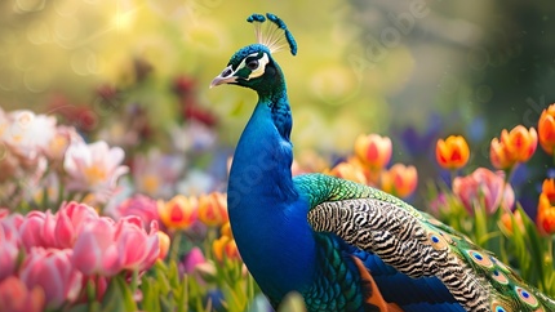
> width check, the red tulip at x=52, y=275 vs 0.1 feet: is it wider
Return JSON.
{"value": true}
